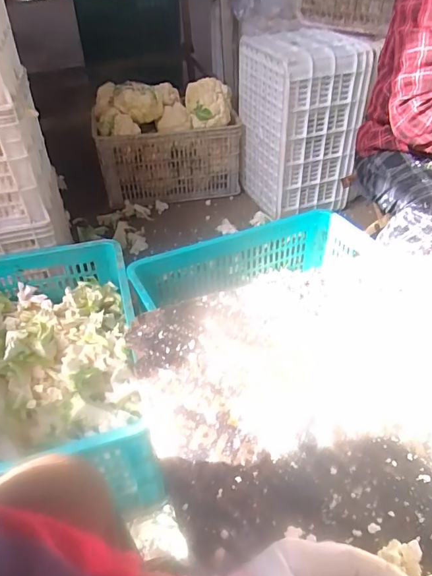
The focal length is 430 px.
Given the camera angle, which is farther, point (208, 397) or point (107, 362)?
point (107, 362)

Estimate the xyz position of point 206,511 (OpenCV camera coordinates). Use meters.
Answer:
(-0.010, 0.235, 0.432)

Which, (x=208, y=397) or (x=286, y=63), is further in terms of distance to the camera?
(x=286, y=63)

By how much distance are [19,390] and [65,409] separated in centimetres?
10.1

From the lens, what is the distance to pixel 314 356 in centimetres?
59.9

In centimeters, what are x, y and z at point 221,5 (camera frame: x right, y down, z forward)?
(2.7, -117.2, 188.4)

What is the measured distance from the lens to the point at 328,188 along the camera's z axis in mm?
1563

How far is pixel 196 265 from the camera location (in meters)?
1.030

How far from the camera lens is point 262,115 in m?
1.474

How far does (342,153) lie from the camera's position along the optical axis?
1.463 metres

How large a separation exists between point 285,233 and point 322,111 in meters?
0.526

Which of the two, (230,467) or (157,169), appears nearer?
(230,467)

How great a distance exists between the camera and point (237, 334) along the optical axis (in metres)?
0.639

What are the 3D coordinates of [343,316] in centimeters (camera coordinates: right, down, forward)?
(19.6, 4.5, 65.0)

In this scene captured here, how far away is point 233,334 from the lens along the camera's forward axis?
0.638 metres

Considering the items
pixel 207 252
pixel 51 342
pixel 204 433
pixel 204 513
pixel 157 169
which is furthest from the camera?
pixel 157 169

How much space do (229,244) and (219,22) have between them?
138.8 centimetres

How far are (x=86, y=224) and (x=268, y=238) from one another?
2.478 feet

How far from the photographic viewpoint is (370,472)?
451 mm

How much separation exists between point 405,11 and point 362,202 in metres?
0.784

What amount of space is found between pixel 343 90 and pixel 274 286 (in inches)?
34.64

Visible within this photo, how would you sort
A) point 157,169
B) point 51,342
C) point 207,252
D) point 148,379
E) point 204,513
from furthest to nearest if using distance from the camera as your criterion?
point 157,169, point 207,252, point 51,342, point 148,379, point 204,513

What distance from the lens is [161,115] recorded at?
1.647 meters
